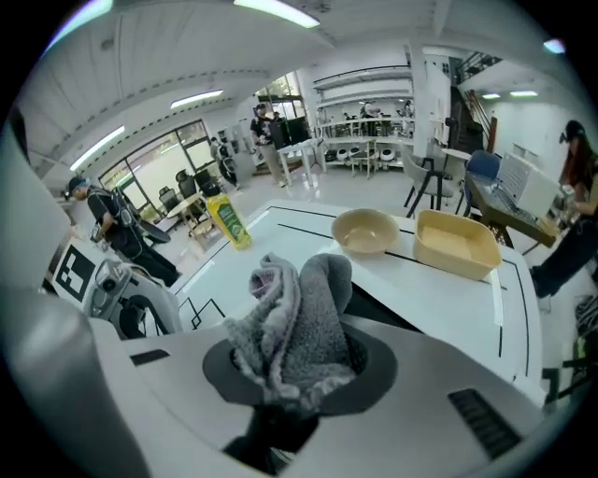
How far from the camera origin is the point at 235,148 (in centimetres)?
396.3

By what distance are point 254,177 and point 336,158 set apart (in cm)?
264.2

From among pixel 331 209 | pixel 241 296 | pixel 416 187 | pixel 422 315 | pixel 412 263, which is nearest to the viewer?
pixel 422 315

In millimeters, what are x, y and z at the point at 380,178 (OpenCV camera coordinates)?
(1421, -1116, 2192)

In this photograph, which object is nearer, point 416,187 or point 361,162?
point 416,187

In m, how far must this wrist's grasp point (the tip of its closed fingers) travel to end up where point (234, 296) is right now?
0.20

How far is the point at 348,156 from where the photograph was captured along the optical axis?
2678 millimetres

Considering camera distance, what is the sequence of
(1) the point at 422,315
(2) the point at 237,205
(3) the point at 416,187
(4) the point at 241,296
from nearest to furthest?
(1) the point at 422,315 < (4) the point at 241,296 < (3) the point at 416,187 < (2) the point at 237,205

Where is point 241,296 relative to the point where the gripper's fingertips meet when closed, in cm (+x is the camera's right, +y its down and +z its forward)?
(-10.8, 5.4, 14.6)

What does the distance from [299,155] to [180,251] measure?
3.96 m

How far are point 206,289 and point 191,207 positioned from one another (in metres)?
2.43

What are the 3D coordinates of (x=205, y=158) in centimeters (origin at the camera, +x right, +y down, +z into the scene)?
(-306.7, -268.0, 363.8)

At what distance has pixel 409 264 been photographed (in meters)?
0.21

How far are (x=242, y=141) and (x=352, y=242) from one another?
5426 millimetres

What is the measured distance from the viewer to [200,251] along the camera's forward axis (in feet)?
6.63

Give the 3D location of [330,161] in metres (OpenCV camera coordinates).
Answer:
(0.694, -1.889, 3.012)

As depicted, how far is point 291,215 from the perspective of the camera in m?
0.42

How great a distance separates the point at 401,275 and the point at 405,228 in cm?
12.7

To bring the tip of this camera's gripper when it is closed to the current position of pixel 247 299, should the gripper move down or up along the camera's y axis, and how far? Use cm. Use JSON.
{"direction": "down", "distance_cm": 5.6}

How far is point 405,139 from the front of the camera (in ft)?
6.74

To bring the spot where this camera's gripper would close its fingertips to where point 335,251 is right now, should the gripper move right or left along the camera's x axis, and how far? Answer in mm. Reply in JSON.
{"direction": "right", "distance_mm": 77}

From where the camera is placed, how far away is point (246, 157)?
404.7cm

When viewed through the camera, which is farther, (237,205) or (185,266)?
(237,205)

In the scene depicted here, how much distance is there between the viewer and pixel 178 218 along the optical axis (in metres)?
3.19

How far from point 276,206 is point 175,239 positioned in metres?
3.63

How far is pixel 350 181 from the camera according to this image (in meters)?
2.34

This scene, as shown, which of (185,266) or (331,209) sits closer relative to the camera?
(331,209)
